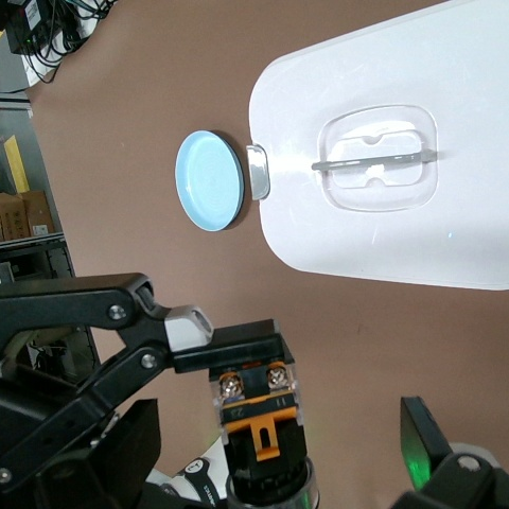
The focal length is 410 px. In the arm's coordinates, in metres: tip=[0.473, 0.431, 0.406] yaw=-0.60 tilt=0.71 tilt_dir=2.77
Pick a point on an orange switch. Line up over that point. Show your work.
Orange switch: pixel (257, 407)
Where the gripper would land: (479, 263)
Gap right in the picture ≈ 0.013 m (measured parallel to the ground, though from here the point appears left of the landing spot)
Gap up in the picture ≈ 0.018 m (measured parallel to the ground, though from here the point appears below the landing spot)
Picture right, in the arm's axes = (cos(yaw), sin(yaw)) = (cos(-0.60), sin(-0.60)) = (0.825, -0.565)
Picture up, in the arm's axes = (-sin(yaw), cos(yaw)) = (0.565, 0.825)
Move = gap right × picture right + gap up × picture up = 0.013 × (0.825, -0.565) + 0.018 × (0.565, 0.825) = (0.021, 0.008) m
Target = tip + move = (0.473, 0.431) + (0.021, 0.008) = (0.494, 0.439) m
Length of the move = √(0.021² + 0.008²) = 0.022 m
Lined up to begin with (within 0.02 m)? 0.022 ≥ 0.02, so no
